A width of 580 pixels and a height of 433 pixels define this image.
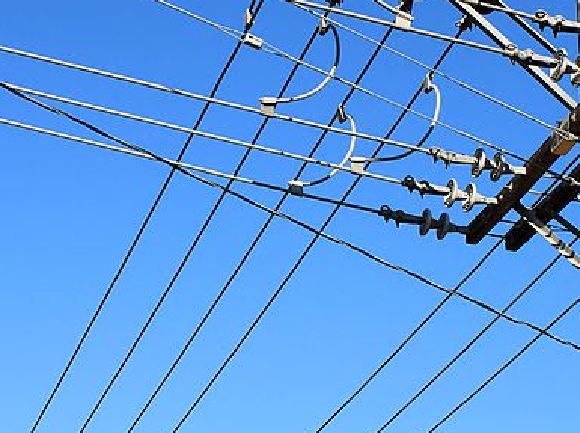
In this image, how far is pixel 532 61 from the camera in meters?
9.15

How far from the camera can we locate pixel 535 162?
921 cm

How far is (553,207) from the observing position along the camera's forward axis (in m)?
9.43

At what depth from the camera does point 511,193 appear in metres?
9.46

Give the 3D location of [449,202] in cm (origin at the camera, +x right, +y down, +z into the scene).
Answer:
(102, -9, 958)

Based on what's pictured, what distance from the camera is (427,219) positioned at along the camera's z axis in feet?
31.7

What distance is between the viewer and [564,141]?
29.5 ft

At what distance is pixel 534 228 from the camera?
9458 millimetres

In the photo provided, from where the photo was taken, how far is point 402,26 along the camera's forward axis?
927 centimetres

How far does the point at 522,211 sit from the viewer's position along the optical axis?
373 inches

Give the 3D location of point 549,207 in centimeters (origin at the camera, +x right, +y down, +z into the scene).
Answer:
(163, -6, 945)
